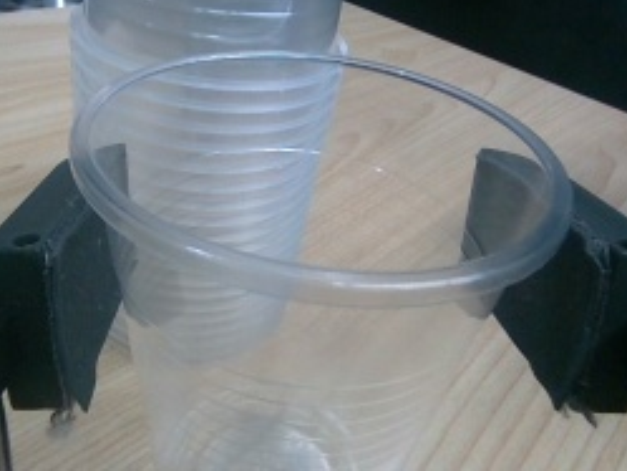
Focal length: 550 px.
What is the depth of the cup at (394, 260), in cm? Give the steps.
Real size ~ 5.5 cm
Endpoints: (117, 260), (545, 260)
Size in pixels = 545 - 117 = 428 px
Distance from the camera = focal length * real size / size in pixels = 550 * 5.5 / 428 = 7.1 cm
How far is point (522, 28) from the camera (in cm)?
117.6
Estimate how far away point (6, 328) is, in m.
0.070
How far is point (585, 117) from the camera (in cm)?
38.7
